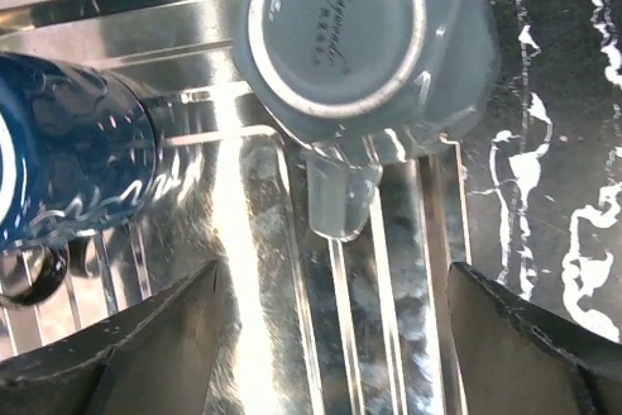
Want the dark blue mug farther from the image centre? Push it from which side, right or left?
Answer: right
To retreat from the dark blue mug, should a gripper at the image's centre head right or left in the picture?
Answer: right
